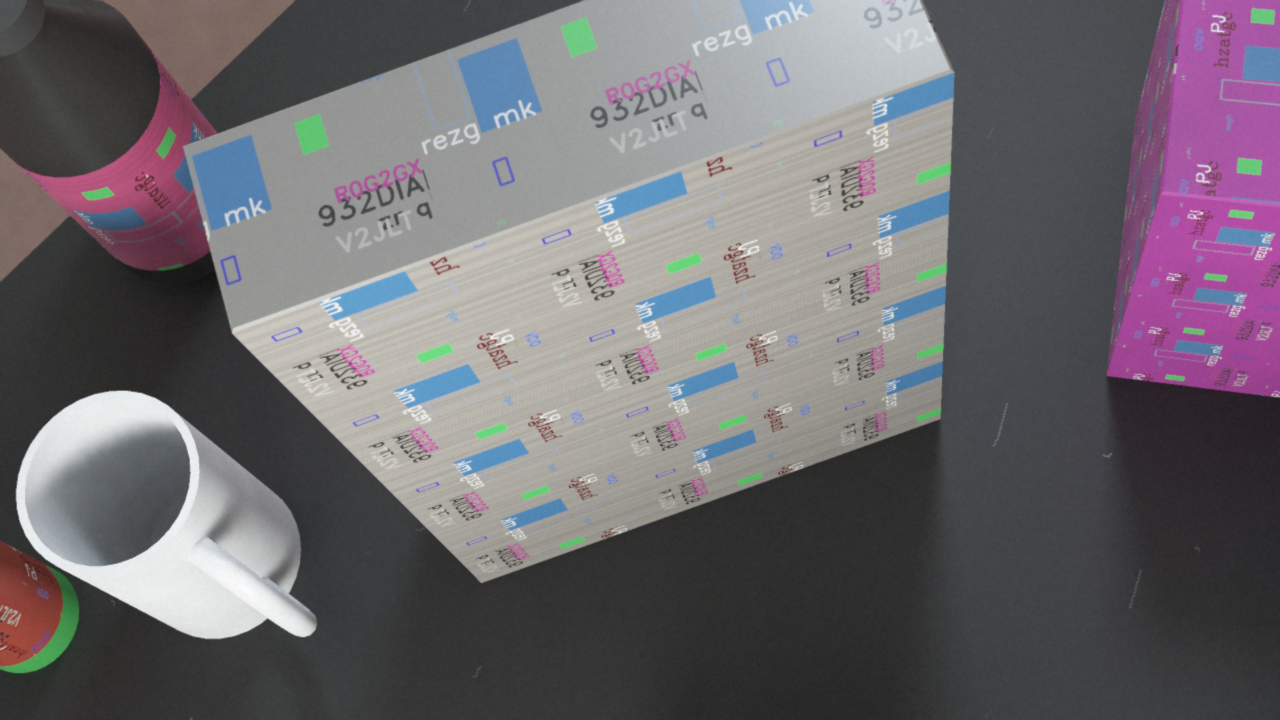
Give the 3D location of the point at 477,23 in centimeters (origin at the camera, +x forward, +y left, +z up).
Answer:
(80.1, 7.0, 14.5)

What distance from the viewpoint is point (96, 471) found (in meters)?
0.681

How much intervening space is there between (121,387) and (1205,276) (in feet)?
1.416

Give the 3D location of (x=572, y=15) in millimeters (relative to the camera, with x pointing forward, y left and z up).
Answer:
(471, 17, 87)

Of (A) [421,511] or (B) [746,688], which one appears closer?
(A) [421,511]

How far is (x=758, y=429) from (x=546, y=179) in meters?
0.219

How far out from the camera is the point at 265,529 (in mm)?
693

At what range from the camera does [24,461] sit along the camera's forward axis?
25.17 inches

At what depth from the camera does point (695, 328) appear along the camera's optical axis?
549mm

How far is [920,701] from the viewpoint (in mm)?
680

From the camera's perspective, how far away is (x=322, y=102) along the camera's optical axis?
1.552ft

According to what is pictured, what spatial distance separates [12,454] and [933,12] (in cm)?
42.2

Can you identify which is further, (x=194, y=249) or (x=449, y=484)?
(x=194, y=249)

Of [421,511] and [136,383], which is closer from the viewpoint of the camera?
[421,511]

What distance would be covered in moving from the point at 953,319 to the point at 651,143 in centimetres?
29.8

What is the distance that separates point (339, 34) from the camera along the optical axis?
80.9cm

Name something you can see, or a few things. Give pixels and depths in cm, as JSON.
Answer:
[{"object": "mug", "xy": [134, 494], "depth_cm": 71.4}]

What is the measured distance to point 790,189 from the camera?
19.01 inches
